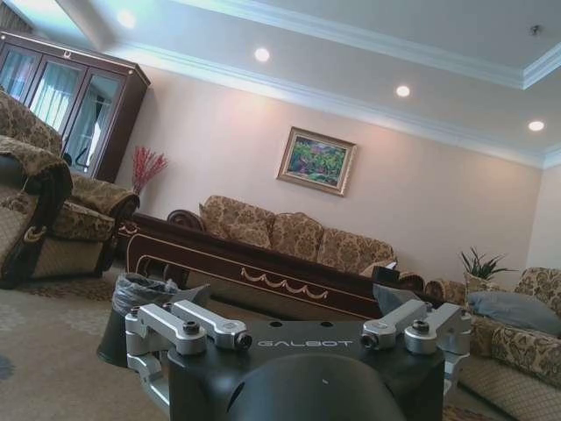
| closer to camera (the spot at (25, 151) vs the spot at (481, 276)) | spot at (25, 151) |
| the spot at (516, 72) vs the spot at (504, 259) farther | spot at (504, 259) |
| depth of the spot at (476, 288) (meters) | 2.5 |
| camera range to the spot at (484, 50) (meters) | 2.9 |
